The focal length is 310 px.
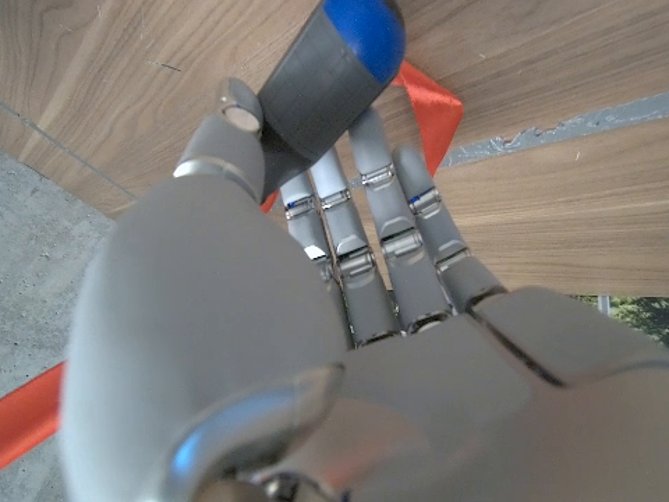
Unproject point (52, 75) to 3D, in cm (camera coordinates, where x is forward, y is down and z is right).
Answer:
(39.5, -20.1, -35.4)

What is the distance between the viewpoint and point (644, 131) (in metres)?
0.228

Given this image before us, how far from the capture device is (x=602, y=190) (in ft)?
0.908

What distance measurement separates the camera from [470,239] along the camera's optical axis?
39.2 cm

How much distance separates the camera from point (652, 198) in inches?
10.56

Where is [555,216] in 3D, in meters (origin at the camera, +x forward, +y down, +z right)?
(0.318, -0.032, 0.226)

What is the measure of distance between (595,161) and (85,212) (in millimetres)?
950

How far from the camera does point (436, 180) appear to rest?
1.084 feet

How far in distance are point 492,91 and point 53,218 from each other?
2.912 feet

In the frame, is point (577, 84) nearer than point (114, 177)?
Yes

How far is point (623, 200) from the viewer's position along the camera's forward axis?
27.7 centimetres

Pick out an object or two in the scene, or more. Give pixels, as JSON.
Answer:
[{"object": "blue-capped screwdriver", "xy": [331, 59]}]

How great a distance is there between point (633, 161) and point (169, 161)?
536mm

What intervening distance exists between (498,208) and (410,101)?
0.150m

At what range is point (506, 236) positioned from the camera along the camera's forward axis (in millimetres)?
366

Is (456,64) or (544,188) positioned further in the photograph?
(544,188)

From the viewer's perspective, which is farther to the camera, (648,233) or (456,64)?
(648,233)

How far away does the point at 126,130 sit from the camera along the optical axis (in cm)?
44.1
